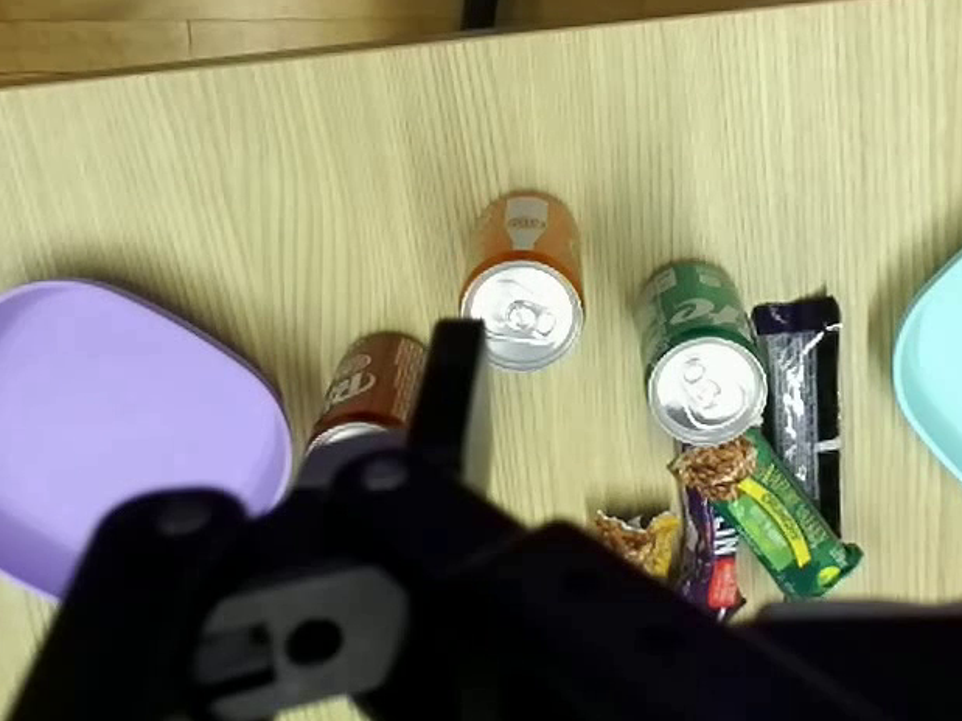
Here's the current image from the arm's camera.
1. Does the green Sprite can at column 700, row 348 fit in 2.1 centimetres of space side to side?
no
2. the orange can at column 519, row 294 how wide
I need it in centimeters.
roughly 5.1 centimetres
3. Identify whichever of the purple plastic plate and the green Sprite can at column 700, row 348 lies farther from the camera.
the purple plastic plate
